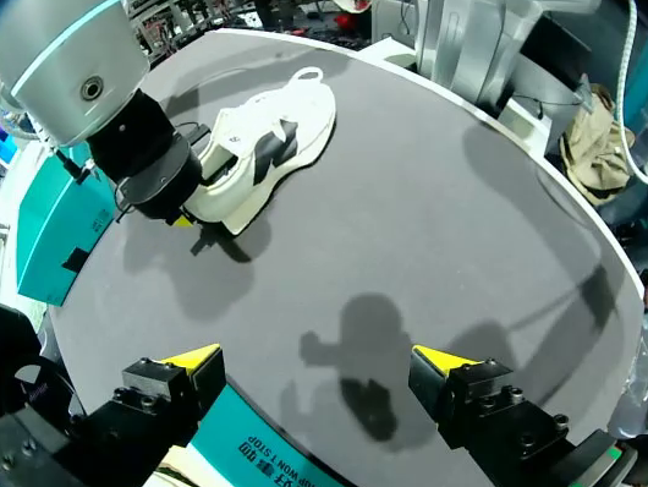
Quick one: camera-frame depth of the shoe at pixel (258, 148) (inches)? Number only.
12.1

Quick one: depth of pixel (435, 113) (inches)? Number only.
16.1

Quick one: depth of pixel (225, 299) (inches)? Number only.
12.7

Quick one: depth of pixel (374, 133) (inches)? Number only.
15.7

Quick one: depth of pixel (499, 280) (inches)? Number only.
11.5

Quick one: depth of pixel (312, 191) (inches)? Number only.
14.5

